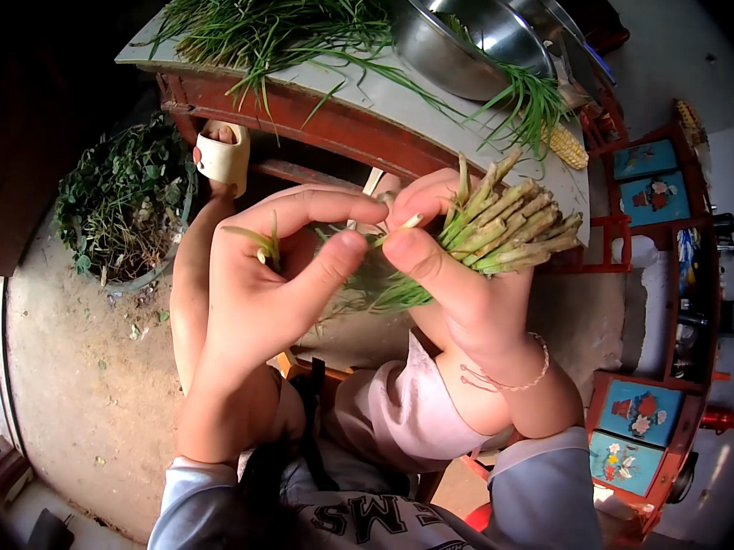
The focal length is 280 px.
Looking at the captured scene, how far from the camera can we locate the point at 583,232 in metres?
0.389

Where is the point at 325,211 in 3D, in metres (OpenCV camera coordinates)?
(-0.018, -0.029, 0.123)

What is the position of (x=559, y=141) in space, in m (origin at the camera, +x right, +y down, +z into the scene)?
(0.302, -0.214, 0.334)

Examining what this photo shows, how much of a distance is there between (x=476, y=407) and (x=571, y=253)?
3.305 ft

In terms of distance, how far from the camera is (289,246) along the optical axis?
0.154 meters

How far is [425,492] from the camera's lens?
0.386 metres

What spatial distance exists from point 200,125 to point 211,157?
0.247 ft

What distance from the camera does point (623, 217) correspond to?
2.476ft

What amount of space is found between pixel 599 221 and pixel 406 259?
3.797 feet

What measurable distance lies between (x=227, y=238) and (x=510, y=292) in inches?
5.16

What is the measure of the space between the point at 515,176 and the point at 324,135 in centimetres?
27.4

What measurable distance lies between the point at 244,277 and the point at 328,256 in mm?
40

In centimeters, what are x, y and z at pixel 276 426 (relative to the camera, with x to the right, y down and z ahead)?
(-11.8, 19.5, 31.5)

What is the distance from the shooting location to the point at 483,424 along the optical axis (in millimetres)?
264

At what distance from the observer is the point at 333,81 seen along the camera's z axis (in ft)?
0.819

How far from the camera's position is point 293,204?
0.121 meters

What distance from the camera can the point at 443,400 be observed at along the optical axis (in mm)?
295

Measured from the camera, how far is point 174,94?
28.4 cm
